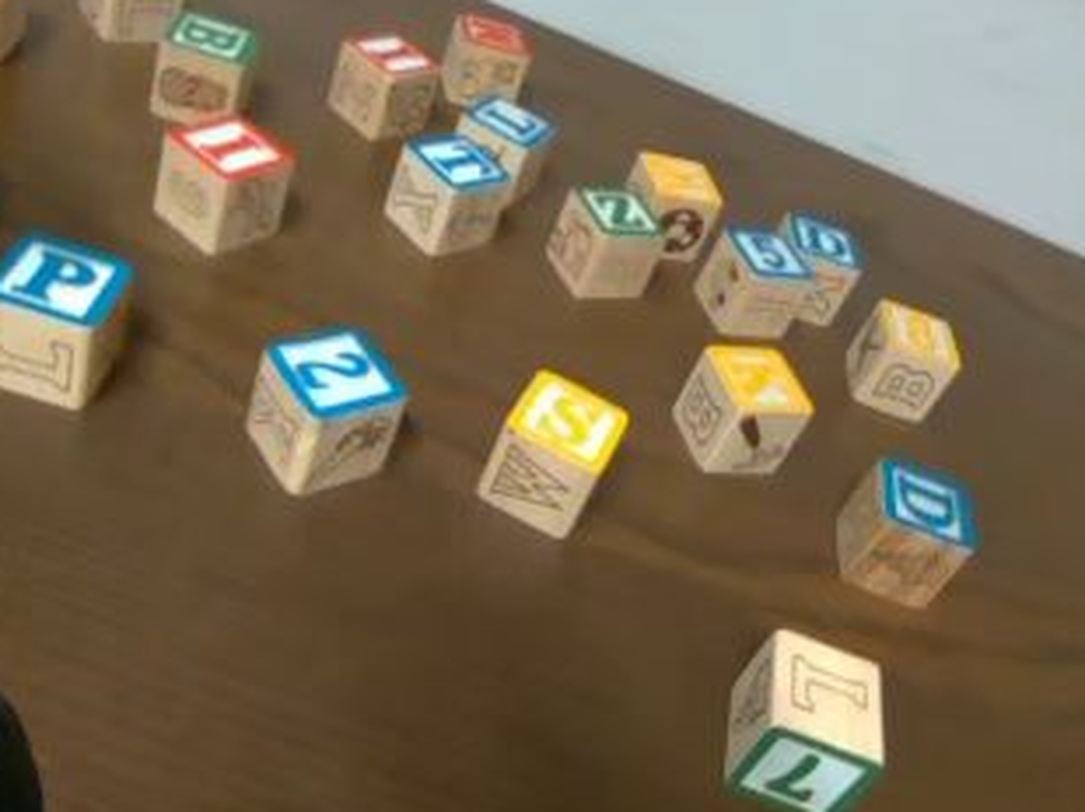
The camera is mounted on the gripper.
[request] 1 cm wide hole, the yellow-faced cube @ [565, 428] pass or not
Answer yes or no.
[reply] no
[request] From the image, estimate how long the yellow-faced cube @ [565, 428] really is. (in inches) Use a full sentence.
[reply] In real life, the yellow-faced cube @ [565, 428] is about 1.6 in long.
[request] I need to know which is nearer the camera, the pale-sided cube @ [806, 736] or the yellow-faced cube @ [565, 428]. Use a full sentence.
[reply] For the pale-sided cube @ [806, 736] versus the yellow-faced cube @ [565, 428], closer to the camera is the pale-sided cube.
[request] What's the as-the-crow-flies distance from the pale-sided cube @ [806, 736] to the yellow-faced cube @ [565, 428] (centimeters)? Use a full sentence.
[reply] Measured point to point, the pale-sided cube @ [806, 736] and the yellow-faced cube @ [565, 428] are 10.4 cm apart.
